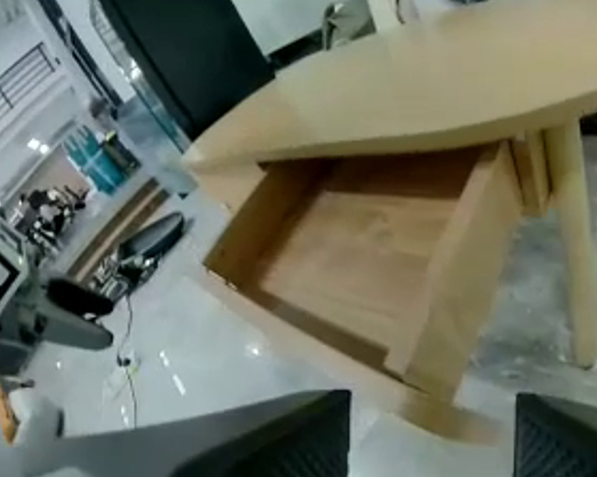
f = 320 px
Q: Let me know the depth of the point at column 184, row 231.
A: The point at column 184, row 231 sits about 2.099 m away.
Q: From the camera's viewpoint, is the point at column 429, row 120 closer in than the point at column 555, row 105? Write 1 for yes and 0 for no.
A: 0
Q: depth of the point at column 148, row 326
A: It's roughly 1.483 m from the lens.
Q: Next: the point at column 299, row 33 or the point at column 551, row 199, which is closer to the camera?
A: The point at column 551, row 199 sits closer.
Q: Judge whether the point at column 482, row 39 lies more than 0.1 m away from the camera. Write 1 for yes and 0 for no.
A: 1
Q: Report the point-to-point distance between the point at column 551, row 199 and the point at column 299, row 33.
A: roughly 1.629 m
